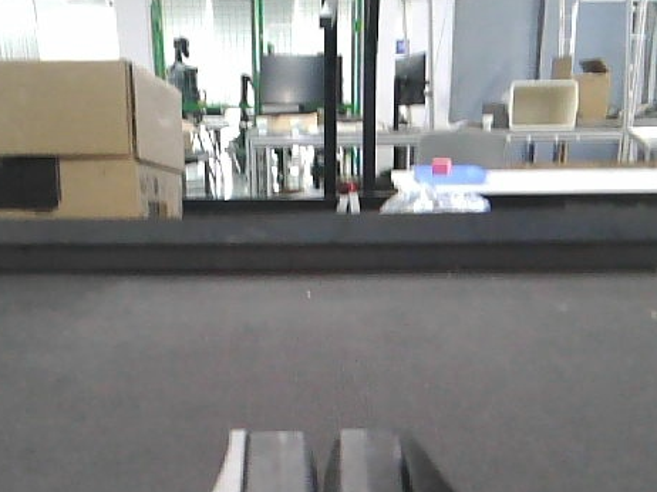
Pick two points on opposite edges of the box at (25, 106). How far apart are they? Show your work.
Physical size ≈ 12.7 cm
Edge pixels: (23, 155), (27, 61)
Size in pixels = √((27 − 23)² + (155 − 61)²) = 94 px
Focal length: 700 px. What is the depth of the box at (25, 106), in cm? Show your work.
Depth = focal length × physical size ÷ size in pixels = 700 × 12.7 ÷ 94 = 94.6 cm
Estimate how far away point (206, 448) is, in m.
0.508
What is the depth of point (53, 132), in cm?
97.8
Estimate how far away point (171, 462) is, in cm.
48.9
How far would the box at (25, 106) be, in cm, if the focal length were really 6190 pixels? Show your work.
Depth = focal length × physical size ÷ size in pixels = 6190 × 12.7 ÷ 94 = 836.3 cm
